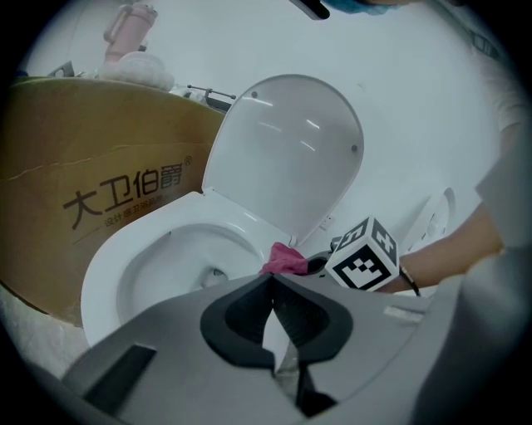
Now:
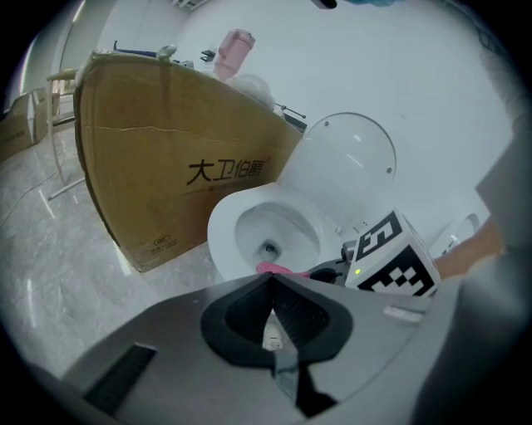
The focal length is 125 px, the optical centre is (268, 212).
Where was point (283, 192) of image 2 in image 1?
[209, 202]
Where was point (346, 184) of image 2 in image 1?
[293, 178]
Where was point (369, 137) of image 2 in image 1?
[319, 105]
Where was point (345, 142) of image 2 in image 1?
[284, 116]
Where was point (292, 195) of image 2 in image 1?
[221, 205]
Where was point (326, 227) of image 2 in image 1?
[275, 242]
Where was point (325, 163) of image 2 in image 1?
[259, 152]
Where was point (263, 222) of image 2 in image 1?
[194, 247]
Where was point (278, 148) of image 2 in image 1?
[202, 143]
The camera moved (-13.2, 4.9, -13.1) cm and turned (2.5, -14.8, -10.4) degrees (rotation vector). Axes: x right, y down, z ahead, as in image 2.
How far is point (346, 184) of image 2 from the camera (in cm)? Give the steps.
Same point in image 1: (293, 178)
Lens distortion: too large to triangulate
Estimated depth ≈ 41.1 cm
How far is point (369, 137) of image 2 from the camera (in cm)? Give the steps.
Same point in image 1: (319, 105)
Lens distortion: too large to triangulate
Estimated depth ≈ 32.6 cm
